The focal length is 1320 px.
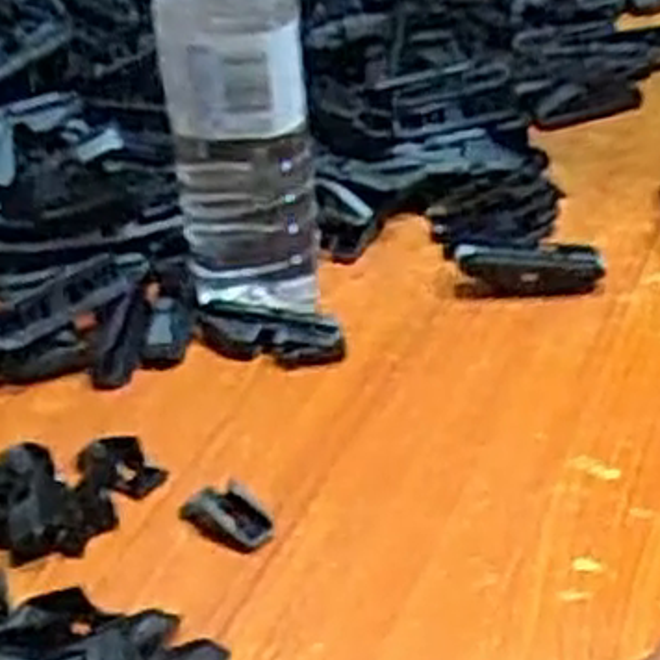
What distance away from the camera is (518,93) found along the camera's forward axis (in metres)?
0.835

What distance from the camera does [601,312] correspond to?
25.59 inches

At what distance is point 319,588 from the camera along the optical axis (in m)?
0.502

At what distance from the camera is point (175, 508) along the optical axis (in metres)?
0.546

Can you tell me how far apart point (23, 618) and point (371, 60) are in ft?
1.591

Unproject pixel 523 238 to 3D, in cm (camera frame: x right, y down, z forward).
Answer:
(10.3, -4.9, 70.0)

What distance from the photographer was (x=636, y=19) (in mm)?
944

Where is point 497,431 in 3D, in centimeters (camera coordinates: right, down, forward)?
(7.3, 4.4, 57.3)

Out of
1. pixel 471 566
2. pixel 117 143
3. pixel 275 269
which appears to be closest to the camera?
pixel 471 566

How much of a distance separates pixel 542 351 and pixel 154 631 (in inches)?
9.46

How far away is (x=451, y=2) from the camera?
0.937 m

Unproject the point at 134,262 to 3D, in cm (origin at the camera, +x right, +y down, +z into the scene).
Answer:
(-10.0, -3.4, 68.5)

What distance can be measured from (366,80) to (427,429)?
332mm

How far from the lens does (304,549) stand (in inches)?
20.40

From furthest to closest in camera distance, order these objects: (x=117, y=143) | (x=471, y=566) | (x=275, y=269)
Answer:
(x=117, y=143) → (x=275, y=269) → (x=471, y=566)

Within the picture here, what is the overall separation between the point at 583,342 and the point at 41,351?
0.256 meters

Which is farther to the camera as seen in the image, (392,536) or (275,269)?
(275,269)

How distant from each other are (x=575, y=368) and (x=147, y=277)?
22.4cm

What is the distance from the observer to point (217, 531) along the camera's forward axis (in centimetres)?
53.3

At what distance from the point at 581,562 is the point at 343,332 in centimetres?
17.8

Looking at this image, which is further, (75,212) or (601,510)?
(75,212)

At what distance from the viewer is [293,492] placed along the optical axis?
54.1 cm

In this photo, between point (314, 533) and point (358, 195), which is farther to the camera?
point (358, 195)
